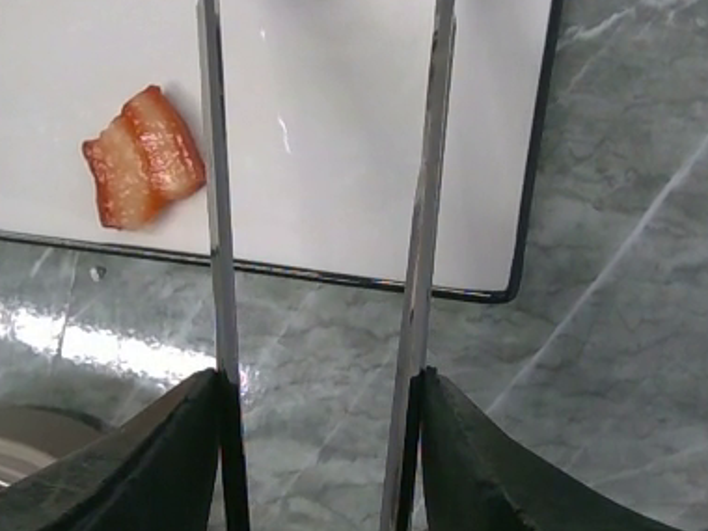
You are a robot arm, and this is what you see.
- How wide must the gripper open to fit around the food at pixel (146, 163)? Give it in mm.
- 34 millimetres
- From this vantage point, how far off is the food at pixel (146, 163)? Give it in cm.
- 22 centimetres
